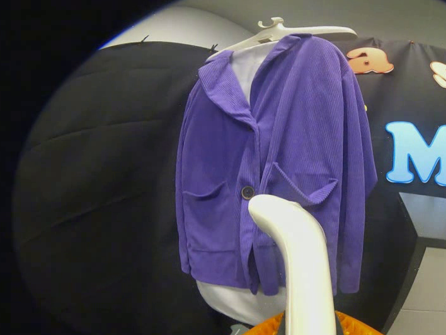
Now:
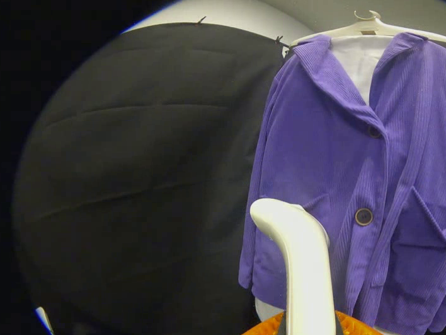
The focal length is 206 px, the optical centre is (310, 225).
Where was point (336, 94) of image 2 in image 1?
[224, 103]
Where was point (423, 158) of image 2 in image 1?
[287, 139]
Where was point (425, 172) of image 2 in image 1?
[290, 150]
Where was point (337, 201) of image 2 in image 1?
[232, 185]
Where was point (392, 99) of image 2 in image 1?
[265, 97]
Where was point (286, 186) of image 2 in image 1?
[199, 180]
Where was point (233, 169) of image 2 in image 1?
[173, 176]
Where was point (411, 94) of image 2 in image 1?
[279, 91]
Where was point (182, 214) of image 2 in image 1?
[135, 223]
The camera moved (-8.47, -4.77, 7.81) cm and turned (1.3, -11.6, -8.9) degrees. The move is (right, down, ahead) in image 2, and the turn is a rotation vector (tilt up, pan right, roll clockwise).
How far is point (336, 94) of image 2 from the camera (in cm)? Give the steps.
Match in image 1: (224, 103)
Lens distortion: too large to triangulate
Depth by eye ≈ 20.8 cm
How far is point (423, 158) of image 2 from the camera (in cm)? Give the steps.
Match in image 1: (287, 139)
Lens distortion: too large to triangulate
Depth by eye ≈ 19.8 cm
